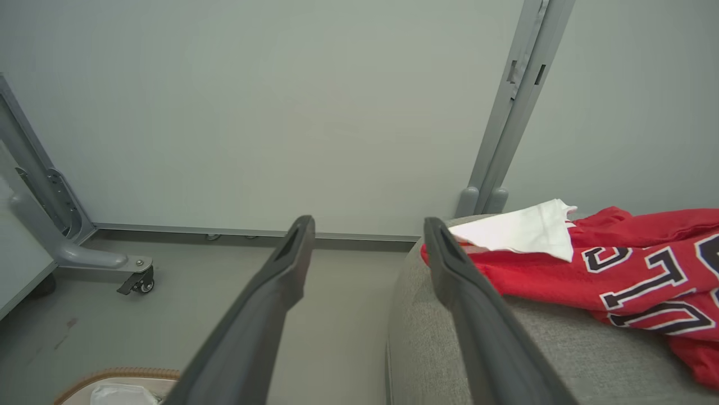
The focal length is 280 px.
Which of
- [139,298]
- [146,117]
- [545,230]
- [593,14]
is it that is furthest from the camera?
[139,298]

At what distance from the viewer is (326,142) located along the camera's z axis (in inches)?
22.81

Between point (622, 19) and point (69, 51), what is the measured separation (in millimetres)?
985

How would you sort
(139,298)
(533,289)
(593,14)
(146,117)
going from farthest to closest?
(139,298)
(146,117)
(593,14)
(533,289)

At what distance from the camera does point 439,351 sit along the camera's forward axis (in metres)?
0.258

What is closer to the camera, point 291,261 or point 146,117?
point 291,261

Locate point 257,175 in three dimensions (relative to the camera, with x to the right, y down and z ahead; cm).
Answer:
(-23.1, -6.1, 62.5)

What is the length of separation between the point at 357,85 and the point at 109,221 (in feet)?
2.392

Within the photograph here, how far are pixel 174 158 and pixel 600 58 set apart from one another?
871mm

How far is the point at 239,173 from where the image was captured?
0.622 m

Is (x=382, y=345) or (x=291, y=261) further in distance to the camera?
(x=382, y=345)

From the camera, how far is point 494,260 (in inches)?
10.32

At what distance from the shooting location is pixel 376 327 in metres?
0.595

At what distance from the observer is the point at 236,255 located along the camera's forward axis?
2.454ft

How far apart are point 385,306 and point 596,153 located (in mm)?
579

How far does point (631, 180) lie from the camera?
623 millimetres

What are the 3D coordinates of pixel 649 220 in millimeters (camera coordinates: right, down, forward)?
(265, 17, 240)

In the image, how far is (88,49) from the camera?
1.545ft

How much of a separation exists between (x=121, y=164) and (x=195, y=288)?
33.0 cm

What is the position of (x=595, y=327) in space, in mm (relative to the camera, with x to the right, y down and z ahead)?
(198, 105, 223)

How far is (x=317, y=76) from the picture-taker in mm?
507

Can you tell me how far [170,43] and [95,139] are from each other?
29.4cm

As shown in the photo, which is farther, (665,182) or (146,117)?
(665,182)
